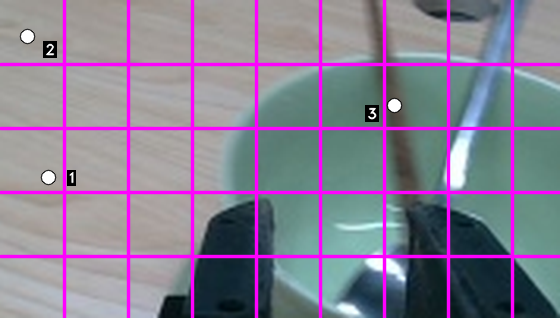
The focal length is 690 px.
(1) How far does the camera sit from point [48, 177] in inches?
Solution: 11.6 inches from the camera.
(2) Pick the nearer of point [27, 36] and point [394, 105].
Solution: Point [394, 105] sits closer.
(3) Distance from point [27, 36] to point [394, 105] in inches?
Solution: Somewhere around 9.5 inches.
